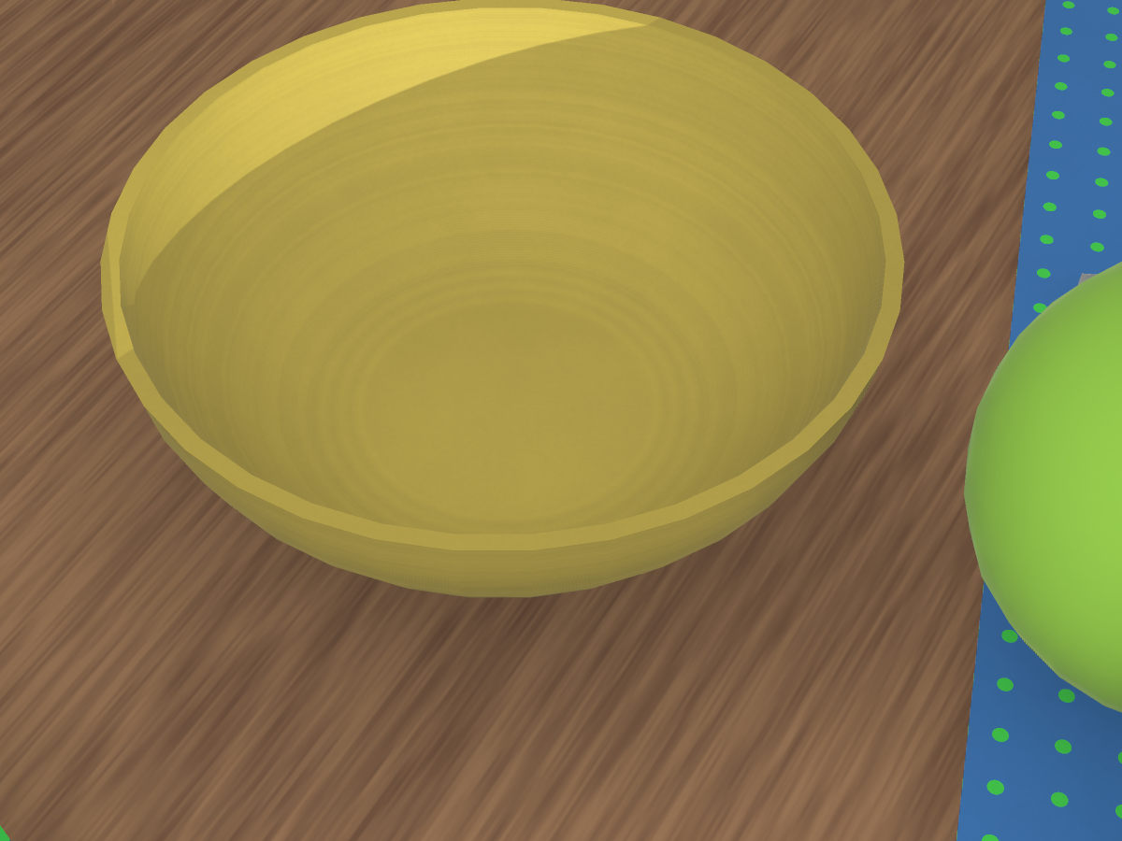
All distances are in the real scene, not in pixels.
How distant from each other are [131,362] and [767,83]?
4.92 inches

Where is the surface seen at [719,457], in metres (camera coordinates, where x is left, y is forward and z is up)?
(-0.027, 0.342, -0.006)

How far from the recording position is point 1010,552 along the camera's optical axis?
29.0cm

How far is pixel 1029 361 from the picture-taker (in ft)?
0.960

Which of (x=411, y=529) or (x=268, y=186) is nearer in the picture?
(x=411, y=529)

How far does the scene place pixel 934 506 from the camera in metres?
0.345

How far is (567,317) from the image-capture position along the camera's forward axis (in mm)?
371

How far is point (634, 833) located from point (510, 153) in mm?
140

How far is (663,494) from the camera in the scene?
1.118ft

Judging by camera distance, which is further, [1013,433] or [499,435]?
[499,435]

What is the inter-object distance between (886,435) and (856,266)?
3.6 centimetres

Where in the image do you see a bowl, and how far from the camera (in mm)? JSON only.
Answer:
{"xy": [502, 292], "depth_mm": 375}

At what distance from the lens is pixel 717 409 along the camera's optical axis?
0.352m

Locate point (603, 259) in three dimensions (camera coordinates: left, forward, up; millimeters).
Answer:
(-8, 377, 31)

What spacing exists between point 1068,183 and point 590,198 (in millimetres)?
100

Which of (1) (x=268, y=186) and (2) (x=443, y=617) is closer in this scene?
(2) (x=443, y=617)

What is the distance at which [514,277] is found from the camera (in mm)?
377

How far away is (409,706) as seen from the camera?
317 mm
